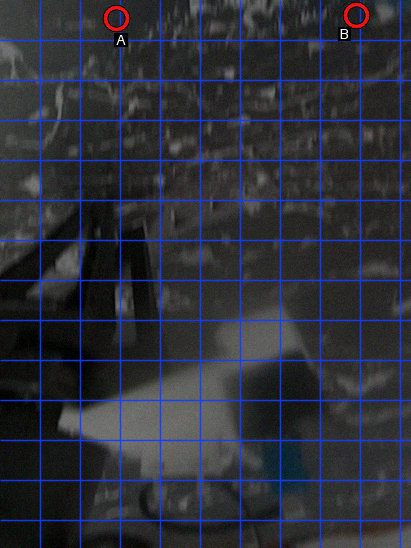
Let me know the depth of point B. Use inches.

9

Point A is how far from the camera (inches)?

9

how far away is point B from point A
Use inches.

4

